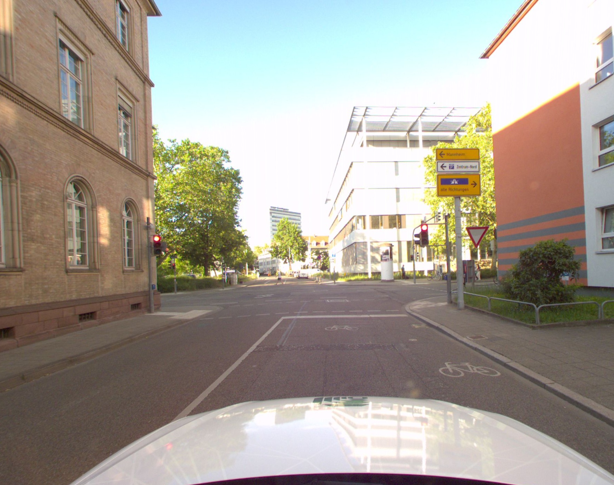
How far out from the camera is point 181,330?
10.1 m

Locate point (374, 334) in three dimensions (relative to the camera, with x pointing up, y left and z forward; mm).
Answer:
(-2188, -1654, 7769)

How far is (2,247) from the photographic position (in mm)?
8346

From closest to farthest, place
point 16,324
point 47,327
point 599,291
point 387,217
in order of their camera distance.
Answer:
1. point 16,324
2. point 47,327
3. point 599,291
4. point 387,217

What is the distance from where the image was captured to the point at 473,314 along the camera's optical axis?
9550 mm

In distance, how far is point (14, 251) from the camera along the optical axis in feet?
27.7

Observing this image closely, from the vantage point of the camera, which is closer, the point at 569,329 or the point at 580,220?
the point at 569,329

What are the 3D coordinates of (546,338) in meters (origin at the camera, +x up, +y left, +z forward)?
(-1.85, -4.75, 6.07)

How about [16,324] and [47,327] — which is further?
[47,327]

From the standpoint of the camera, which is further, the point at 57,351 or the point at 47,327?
the point at 47,327

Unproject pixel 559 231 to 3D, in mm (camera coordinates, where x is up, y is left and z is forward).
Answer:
(422, -9883, 12241)

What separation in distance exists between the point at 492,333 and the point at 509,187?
1109cm

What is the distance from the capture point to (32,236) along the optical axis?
894cm

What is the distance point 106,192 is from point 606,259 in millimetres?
17006

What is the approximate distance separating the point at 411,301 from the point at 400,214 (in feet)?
111

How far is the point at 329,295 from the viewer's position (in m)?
19.6

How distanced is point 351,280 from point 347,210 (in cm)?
1823

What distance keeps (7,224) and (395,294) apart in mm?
15977

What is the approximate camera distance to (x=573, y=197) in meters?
11.6

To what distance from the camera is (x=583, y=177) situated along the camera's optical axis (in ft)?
36.8

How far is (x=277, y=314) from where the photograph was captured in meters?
12.2

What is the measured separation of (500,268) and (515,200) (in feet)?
11.3

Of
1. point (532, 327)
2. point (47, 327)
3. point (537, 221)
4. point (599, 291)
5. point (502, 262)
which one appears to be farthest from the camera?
point (502, 262)
